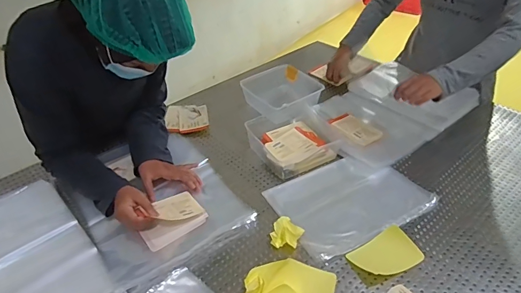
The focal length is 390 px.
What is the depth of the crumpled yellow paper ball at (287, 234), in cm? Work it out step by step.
Edges: (269, 233), (303, 233)
Physical span ≈ 6.8 cm
Span in the image = 303 - 269 = 34 px
Distance = focal length × physical span / span in the image = 390 × 6.8 / 34 = 78.0 cm
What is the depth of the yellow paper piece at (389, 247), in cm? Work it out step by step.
Edges: (345, 255), (424, 258)
Physical span ≈ 15.2 cm
Span in the image = √((424 - 345)² + (258 - 255)²) = 79 px
Distance = focal length × physical span / span in the image = 390 × 15.2 / 79 = 75.0 cm
